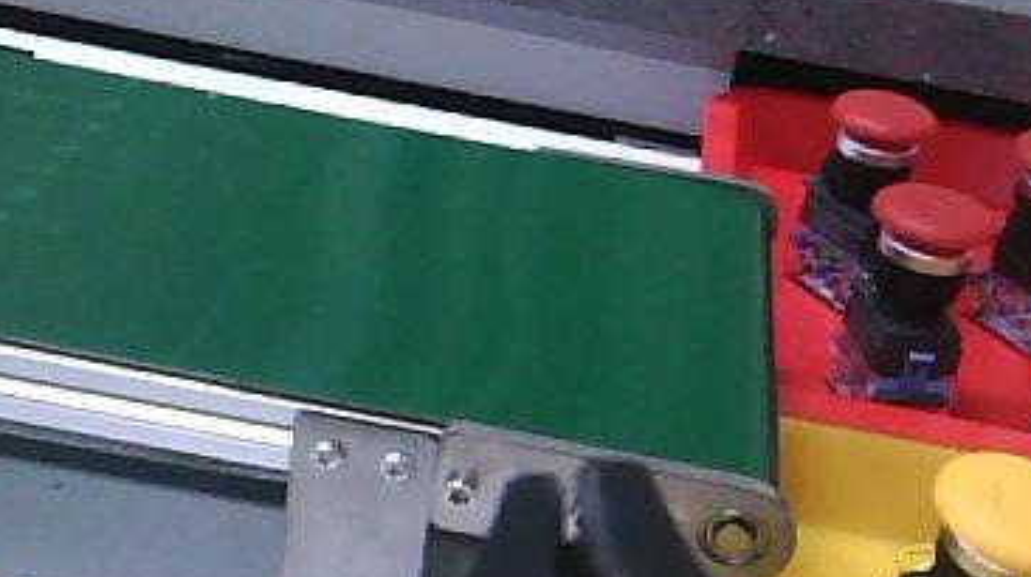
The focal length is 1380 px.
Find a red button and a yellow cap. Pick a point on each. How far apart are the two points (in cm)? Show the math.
Red button: at (936, 218), depth: about 42.0 cm
Yellow cap: at (1012, 510), depth: about 30.3 cm
Offset across the image: about 6.4 cm
Depth offset = 42.0 - 30.3 = 11.7 cm
Straight-line distance = sqrt(offset across the image^2 + depth offset^2) = sqrt(6.4^2 + 11.7^2) = 13.3 cm
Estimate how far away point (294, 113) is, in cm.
43.9
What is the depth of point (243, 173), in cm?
39.9
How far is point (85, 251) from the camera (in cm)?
34.9
